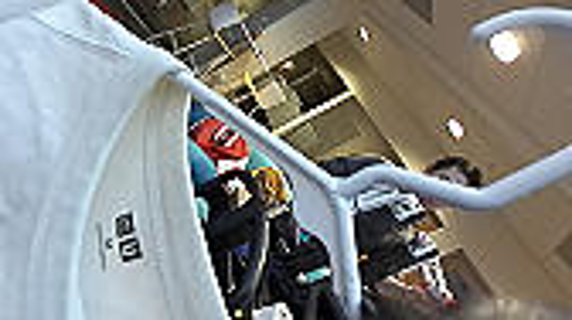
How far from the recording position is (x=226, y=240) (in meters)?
0.862

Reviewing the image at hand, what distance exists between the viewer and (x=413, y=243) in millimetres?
1172

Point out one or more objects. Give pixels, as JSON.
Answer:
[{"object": "hanger", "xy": [342, 178]}]

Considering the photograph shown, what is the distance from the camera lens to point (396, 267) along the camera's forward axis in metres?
1.130

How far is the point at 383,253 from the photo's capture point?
3.813 feet

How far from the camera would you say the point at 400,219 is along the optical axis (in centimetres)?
103.8

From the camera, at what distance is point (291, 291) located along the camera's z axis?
3.700 feet

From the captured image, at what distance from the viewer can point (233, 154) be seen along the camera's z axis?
5.970ft

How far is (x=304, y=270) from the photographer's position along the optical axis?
115.8 centimetres
